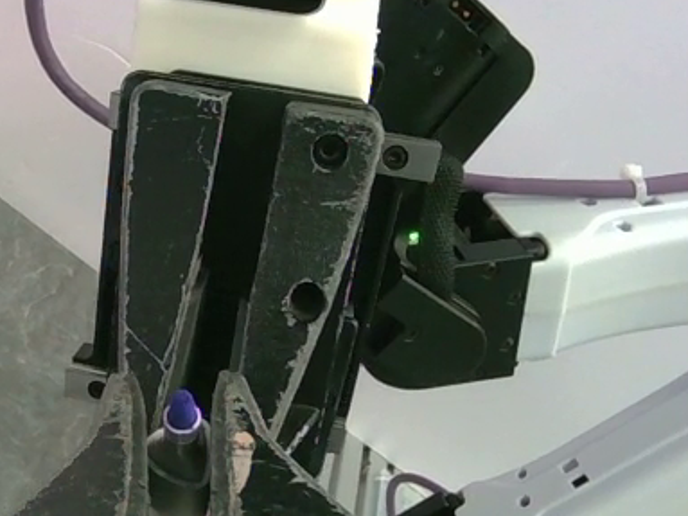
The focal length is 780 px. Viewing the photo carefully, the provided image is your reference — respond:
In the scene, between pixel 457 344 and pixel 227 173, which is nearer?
pixel 227 173

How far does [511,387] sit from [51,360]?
1.386 feet

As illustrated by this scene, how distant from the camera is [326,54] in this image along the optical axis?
18.8cm

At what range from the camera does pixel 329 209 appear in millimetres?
171

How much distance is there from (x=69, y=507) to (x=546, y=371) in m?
0.70

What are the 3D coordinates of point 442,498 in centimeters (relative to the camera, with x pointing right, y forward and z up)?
(5.6, 46.3, -14.0)

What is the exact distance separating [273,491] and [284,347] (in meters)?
0.08

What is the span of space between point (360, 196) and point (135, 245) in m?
0.05

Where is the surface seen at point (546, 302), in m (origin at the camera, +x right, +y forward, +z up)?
(0.075, 0.313, -0.018)

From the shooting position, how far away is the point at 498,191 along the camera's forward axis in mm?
336

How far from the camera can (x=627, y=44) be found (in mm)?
651

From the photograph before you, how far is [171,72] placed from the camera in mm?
181

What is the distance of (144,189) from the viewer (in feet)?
0.55

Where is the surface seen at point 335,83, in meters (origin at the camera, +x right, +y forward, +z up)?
(-0.003, 0.190, 0.041)

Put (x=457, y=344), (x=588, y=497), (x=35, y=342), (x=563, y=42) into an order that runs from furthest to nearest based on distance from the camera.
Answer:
(x=563, y=42)
(x=35, y=342)
(x=588, y=497)
(x=457, y=344)

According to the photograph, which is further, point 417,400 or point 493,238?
point 417,400

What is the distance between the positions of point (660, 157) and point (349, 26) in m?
0.55

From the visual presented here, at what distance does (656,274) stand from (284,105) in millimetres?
204

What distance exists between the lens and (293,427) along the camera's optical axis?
17.9 centimetres

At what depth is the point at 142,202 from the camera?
168 mm

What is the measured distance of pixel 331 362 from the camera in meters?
0.19

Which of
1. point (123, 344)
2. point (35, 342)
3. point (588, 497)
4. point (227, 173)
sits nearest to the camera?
point (123, 344)
